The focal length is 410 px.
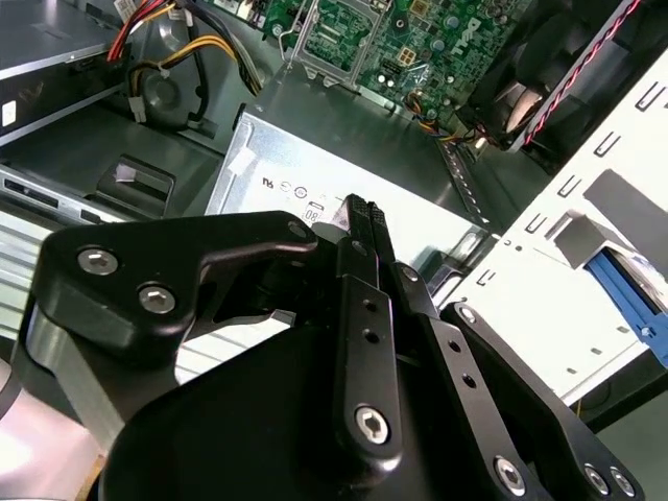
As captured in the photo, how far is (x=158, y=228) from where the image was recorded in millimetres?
87

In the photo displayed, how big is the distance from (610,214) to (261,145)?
0.969 ft

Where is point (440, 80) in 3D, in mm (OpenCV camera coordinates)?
(81, -125, 307)

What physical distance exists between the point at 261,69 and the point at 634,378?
1.966 metres

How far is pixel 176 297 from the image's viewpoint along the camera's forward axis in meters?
0.073

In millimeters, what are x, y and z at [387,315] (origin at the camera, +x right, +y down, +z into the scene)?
(12, 15, 94)

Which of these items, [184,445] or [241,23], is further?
[241,23]

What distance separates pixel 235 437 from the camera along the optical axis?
0.061m

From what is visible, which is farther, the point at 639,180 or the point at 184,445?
the point at 639,180

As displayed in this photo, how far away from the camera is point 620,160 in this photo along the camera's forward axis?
35.0 cm

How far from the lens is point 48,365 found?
2.88 inches

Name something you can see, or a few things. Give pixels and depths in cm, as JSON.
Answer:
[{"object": "similar blue strip", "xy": [626, 294], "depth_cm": 32.0}]

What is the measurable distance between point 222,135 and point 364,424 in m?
0.326

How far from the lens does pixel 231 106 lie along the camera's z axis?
1.104 ft

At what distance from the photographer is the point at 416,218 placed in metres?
0.216

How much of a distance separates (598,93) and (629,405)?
6.846 ft

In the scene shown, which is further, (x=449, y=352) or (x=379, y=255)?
(x=379, y=255)

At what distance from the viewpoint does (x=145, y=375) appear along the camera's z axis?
6.8 cm
